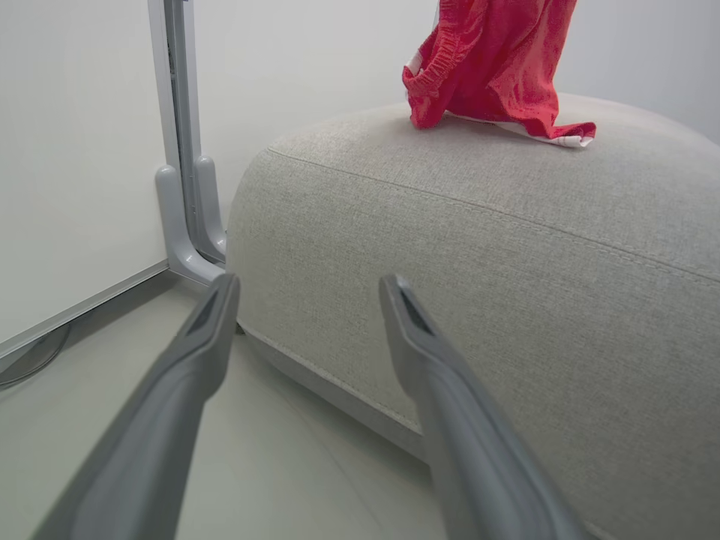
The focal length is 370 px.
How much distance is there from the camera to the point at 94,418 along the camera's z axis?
1.405 ft

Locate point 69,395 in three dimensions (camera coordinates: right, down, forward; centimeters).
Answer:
(-38.7, 16.9, 44.7)

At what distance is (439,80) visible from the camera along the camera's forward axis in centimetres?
32.9

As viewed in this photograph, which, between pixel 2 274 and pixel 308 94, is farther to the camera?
pixel 308 94

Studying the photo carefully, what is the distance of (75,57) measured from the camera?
37.2cm

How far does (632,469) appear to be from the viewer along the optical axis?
0.26 metres

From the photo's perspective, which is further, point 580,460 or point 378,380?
point 378,380

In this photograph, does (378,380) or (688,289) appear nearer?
(688,289)

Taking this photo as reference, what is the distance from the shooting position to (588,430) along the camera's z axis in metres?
0.27

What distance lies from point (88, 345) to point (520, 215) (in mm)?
603

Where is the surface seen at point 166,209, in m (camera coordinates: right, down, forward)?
(-0.313, -0.098, 0.562)

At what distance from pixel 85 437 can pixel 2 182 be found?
312 mm

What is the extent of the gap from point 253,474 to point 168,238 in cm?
39.3

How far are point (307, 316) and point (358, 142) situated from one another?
17.8 centimetres

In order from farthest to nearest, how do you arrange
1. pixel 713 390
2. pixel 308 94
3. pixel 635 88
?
1. pixel 635 88
2. pixel 308 94
3. pixel 713 390

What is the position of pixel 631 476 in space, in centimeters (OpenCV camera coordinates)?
(18.6, 14.2, 26.5)

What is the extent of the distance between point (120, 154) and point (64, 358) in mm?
311

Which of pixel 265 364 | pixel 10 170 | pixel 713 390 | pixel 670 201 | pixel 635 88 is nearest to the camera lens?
pixel 713 390

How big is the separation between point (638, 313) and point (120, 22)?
0.59m

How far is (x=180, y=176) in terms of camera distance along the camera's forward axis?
0.58 metres

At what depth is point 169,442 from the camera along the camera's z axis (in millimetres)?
60

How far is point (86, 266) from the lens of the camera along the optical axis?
1.555ft

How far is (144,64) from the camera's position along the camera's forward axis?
449 mm
